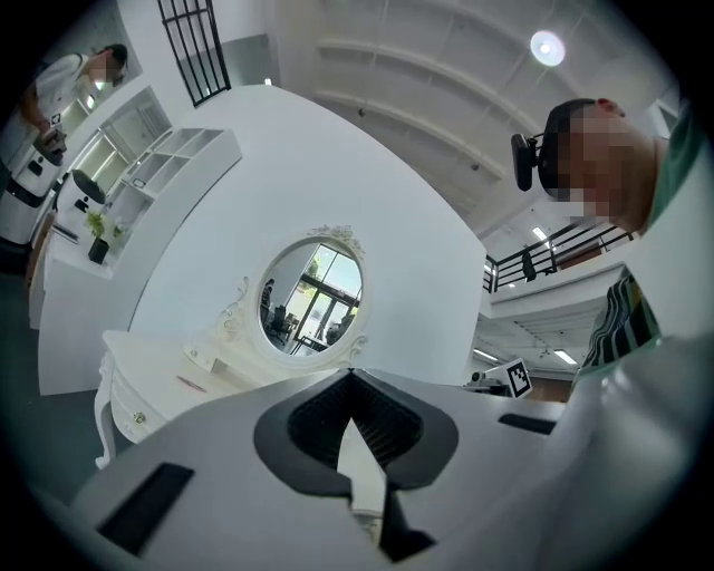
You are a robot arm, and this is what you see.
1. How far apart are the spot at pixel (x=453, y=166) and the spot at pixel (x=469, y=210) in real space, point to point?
139.3 centimeters.
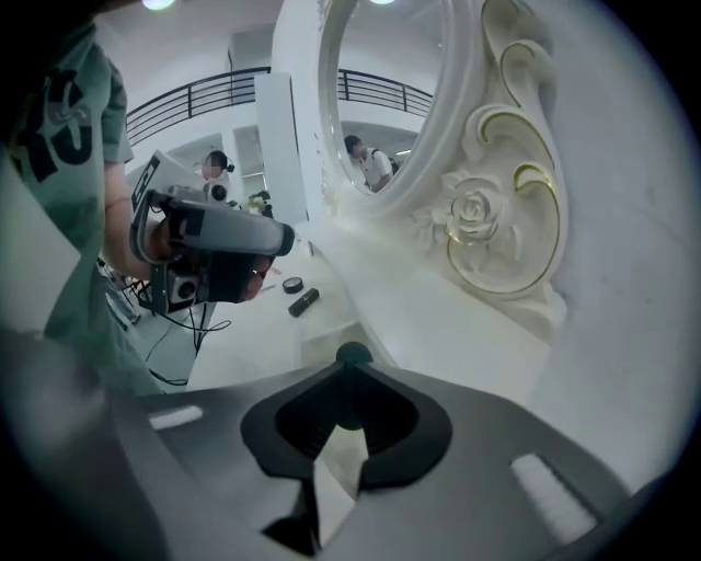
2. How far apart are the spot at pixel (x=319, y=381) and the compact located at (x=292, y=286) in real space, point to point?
31.6 centimeters.
